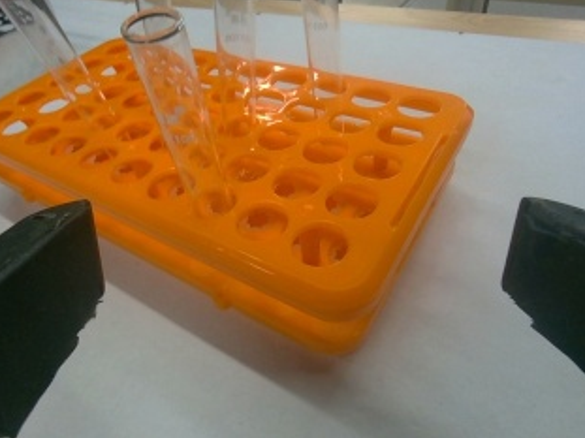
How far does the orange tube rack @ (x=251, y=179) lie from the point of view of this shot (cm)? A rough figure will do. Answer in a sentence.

The orange tube rack @ (x=251, y=179) lies at roughly 17 cm from the camera.

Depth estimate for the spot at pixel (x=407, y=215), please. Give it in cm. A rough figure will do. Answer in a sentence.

The distance between the lens and the spot at pixel (x=407, y=215) is 14 cm.

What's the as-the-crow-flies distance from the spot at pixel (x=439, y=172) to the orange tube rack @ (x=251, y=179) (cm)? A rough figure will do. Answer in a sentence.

The segment joining the spot at pixel (x=439, y=172) and the orange tube rack @ (x=251, y=179) has a length of 7 cm.

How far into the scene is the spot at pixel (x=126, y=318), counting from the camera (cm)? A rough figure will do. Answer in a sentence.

Looking through the camera, the spot at pixel (x=126, y=318) is about 18 cm away.

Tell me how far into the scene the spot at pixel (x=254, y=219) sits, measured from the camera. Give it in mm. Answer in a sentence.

From the viewpoint of this photo, the spot at pixel (x=254, y=219) is 148 mm away.

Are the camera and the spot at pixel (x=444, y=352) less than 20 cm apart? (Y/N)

Y

